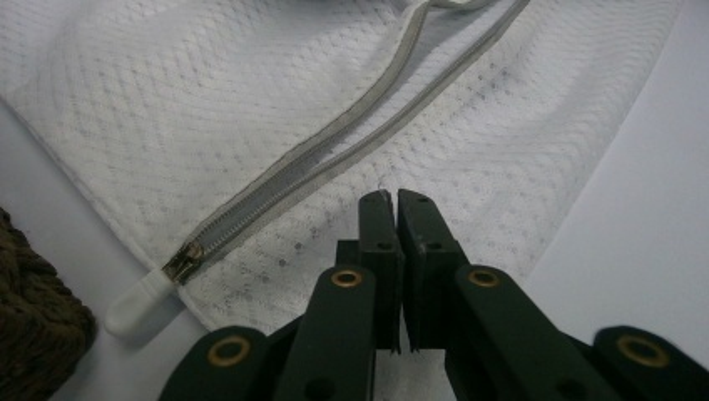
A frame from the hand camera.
- Which is at less depth: point [435, 371] or point [656, 293]?
- point [435, 371]
- Distance of point [464, 224] from the lens? No need to be exact.
- 10 cm
- If you measured straight from point [656, 293] to point [525, 251] with a ruler, what would you get? No need to be exact.
- 5 cm
- Depth estimate for point [485, 64], please. No need to be exact.
- 15 cm
- What's the depth to point [179, 30]? No need to be exact.
- 14 cm
- Who's closer to the camera, point [686, 164] or point [525, 251]?
- point [525, 251]
